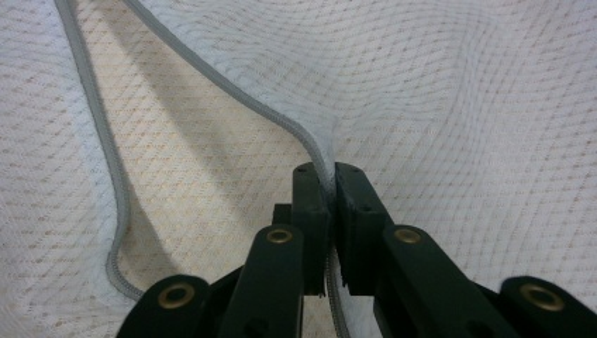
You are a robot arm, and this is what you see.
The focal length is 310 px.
Of point <427, 313> and point <576, 33>, the one nearer the lens is point <427, 313>.
The difference in camera distance, point <106, 19> minus point <28, 323>, is 4 centimeters.
The distance from the camera to point <182, 57> comes out to 15 centimeters.
In this image, the depth of point <216, 249> is roughly 14 centimeters.
The camera depth at point <561, 200> is 16 centimeters.
